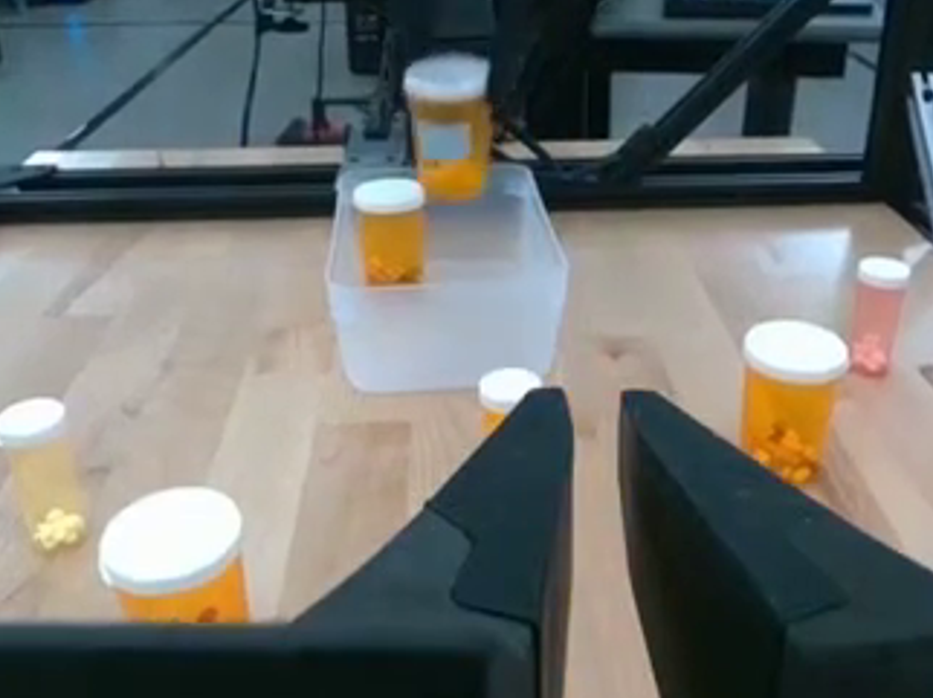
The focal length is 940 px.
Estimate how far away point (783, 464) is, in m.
0.428
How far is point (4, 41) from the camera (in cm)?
492.4
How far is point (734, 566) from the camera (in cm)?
6.7
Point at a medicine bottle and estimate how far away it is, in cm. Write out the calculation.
Pixel: (798, 360)
Edge pixels: (743, 402), (835, 402)
Span in the image = 835 - 743 = 92 px
Real span: about 4.0 cm
Depth = focal length * real span / span in the image = 940 * 4.0 / 92 = 40.9 cm
